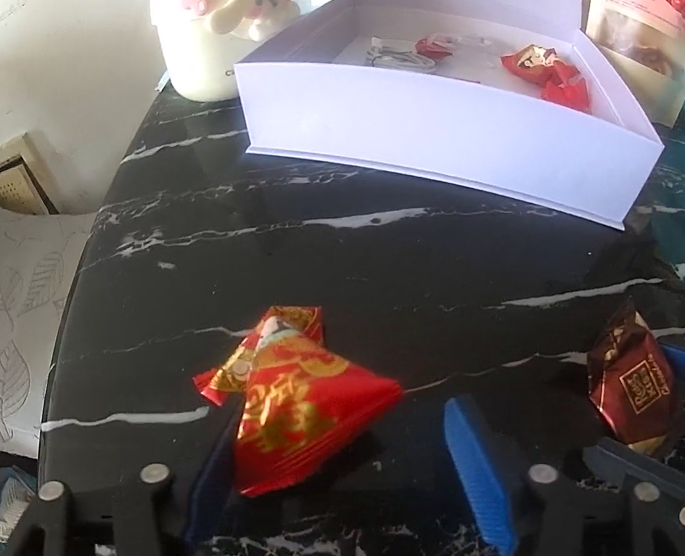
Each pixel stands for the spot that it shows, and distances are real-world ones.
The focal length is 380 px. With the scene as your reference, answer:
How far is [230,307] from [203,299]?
1.4 centimetres

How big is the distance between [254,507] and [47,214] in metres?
0.873

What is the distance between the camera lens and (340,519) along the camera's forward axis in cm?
10.3

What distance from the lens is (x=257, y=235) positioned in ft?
0.574

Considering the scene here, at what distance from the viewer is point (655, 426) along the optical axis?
0.324 feet

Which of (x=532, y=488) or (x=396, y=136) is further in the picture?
(x=396, y=136)

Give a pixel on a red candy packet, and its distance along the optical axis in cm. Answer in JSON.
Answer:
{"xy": [296, 399], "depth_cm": 9.4}

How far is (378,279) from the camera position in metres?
0.157

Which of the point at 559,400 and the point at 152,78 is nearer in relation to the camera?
the point at 559,400

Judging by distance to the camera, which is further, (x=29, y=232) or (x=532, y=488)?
(x=29, y=232)

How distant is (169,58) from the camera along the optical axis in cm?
22.6

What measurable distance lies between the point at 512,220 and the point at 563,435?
106 mm

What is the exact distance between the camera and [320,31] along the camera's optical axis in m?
0.251

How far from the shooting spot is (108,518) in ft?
0.192

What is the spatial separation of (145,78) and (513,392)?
0.686m

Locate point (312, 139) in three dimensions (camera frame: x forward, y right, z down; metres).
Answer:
(0.196, -0.016, -0.075)

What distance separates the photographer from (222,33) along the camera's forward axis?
188 millimetres

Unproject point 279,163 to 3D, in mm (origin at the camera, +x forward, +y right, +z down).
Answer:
(207, -36, -65)

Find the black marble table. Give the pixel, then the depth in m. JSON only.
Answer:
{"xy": [425, 268], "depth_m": 0.159}
